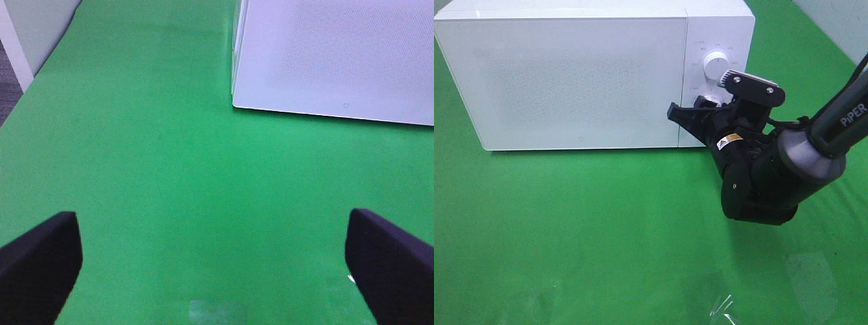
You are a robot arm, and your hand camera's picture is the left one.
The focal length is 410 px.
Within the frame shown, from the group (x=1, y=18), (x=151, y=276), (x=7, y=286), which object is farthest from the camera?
(x=1, y=18)

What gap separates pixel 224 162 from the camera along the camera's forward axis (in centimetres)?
26.3

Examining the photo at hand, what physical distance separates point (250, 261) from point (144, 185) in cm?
7.9

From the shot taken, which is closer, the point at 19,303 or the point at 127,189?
the point at 19,303

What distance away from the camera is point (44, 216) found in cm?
22.3

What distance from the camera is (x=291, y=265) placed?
21.4 centimetres

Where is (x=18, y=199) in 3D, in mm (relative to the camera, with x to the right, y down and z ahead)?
(-112, 19, 231)

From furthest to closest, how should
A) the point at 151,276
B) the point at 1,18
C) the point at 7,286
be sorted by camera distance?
the point at 1,18 → the point at 151,276 → the point at 7,286

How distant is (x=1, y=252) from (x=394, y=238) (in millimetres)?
85

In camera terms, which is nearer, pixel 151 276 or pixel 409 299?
pixel 409 299

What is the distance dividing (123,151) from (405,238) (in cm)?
20.1

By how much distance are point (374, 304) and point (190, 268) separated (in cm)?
12.1

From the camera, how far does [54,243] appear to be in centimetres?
9.7

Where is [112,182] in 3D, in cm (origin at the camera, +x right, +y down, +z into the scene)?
(-6.4, 1.0, 24.5)

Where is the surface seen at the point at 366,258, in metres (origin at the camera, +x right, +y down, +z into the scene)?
(0.036, 0.023, 0.104)

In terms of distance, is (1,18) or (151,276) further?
(1,18)

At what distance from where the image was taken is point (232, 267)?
210mm

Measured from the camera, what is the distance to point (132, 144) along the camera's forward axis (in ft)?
0.89

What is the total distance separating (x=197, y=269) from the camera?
208 millimetres

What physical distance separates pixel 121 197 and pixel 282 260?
9.7 centimetres

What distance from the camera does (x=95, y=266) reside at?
203mm

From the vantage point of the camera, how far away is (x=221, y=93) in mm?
320

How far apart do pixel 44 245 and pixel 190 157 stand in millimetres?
174
